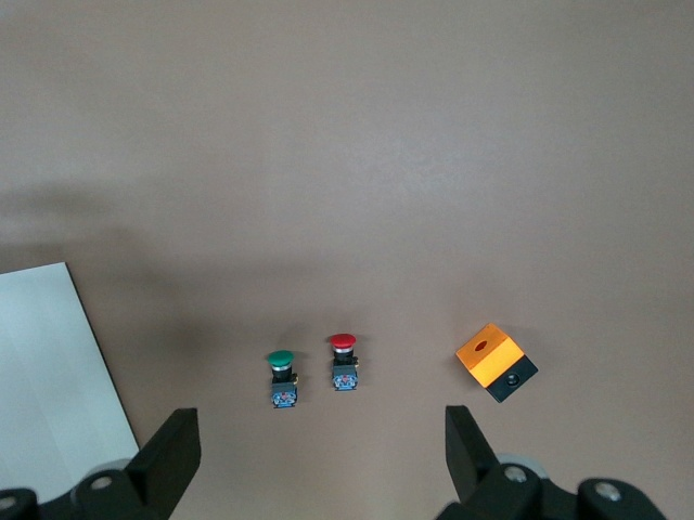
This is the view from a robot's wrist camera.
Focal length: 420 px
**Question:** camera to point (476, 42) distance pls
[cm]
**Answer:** 57.5 cm

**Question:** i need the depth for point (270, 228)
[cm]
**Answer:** 60.9 cm

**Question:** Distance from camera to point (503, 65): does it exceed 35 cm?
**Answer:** Yes

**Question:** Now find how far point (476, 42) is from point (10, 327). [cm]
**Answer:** 69.2 cm

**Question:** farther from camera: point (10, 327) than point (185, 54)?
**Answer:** No

